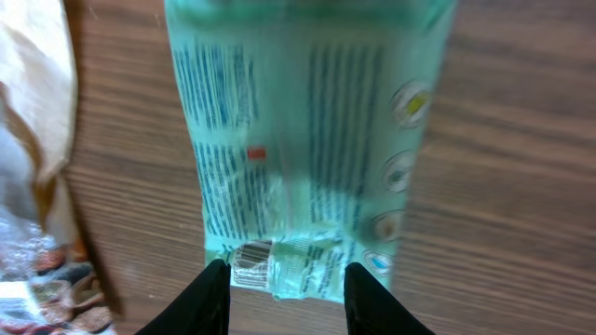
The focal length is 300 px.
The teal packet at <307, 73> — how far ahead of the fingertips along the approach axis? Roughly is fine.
0.03 m from the fingertips.
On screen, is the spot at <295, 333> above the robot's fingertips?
No.
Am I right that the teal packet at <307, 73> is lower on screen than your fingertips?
No.
